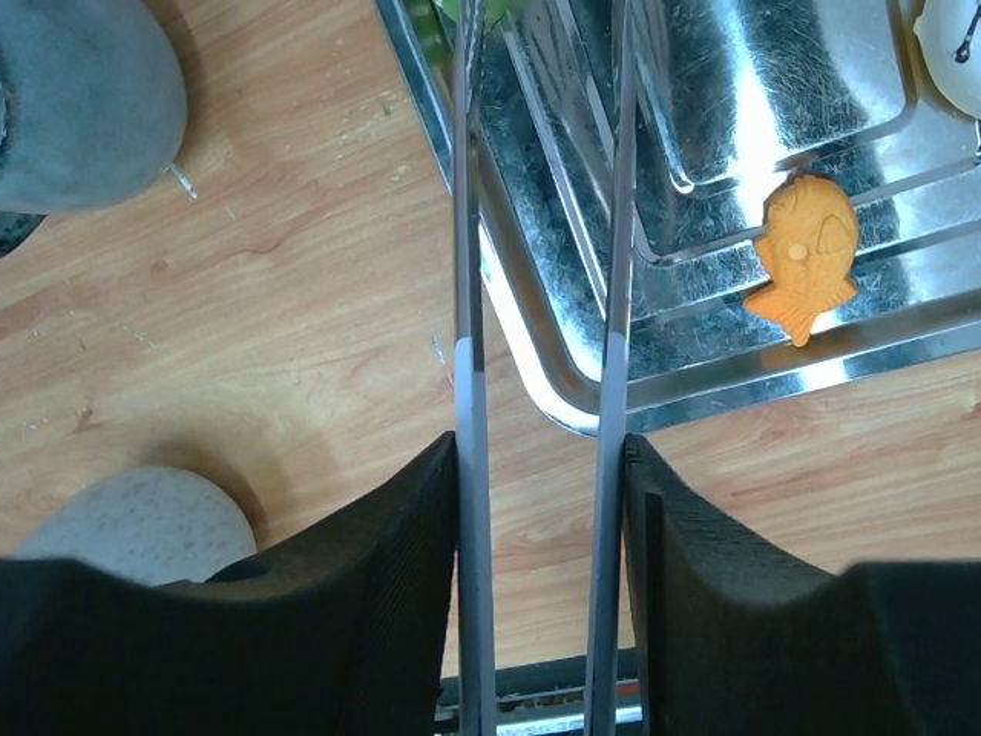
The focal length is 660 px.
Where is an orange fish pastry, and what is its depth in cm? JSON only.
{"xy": [805, 246], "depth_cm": 23.8}
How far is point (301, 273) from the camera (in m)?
0.302
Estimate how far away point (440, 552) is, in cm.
11.2
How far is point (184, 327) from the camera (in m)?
0.324
